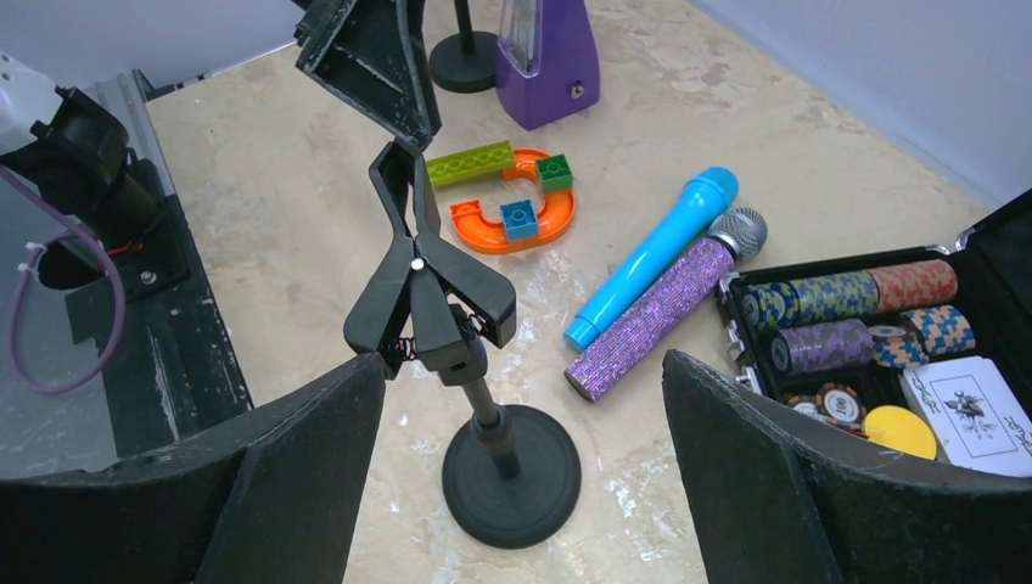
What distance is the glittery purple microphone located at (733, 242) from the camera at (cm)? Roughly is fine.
47 centimetres.

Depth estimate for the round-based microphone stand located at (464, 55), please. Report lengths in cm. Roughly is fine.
Approximately 67 centimetres.

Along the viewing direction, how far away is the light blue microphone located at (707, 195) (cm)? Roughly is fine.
That's 50 centimetres.

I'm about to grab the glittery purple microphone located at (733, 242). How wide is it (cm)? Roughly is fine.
My estimate is 4 centimetres.

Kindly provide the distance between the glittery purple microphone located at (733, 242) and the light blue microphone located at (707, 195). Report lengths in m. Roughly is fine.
Looks like 0.06 metres.

